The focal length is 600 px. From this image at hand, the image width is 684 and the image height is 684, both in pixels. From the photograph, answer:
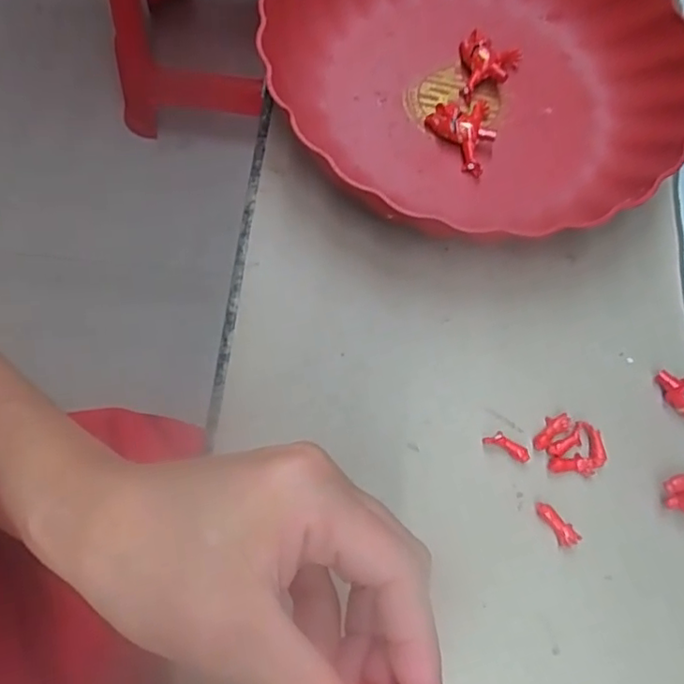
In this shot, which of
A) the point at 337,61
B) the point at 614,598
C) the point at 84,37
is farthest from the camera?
the point at 84,37

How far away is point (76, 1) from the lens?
119.4cm

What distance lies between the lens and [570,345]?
12.75 inches

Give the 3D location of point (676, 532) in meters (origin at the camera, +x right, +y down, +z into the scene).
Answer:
(0.163, 0.093, 0.292)

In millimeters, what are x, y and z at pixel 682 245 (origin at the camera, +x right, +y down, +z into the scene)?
(195, -56, 345)

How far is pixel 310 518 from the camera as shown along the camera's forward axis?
0.550ft

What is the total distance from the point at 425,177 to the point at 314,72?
0.312 ft

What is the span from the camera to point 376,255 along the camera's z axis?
32.7 cm

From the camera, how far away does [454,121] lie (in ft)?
1.140

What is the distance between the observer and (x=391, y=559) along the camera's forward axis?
0.171 metres

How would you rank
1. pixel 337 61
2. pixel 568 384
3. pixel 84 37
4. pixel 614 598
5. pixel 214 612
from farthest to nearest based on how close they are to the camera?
pixel 84 37 → pixel 337 61 → pixel 568 384 → pixel 614 598 → pixel 214 612

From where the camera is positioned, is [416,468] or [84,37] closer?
[416,468]

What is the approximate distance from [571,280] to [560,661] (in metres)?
0.193

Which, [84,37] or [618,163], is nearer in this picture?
[618,163]

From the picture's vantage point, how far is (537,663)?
26.9cm

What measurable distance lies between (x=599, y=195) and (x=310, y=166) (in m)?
0.162

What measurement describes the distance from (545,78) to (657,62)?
6.4cm

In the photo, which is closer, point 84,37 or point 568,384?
point 568,384

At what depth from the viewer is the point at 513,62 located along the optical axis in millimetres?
380

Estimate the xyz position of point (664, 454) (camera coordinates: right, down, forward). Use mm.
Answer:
(166, 58, 308)

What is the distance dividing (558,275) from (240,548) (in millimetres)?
246

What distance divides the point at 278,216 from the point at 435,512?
17.7 centimetres

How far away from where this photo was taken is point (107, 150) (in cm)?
126.6
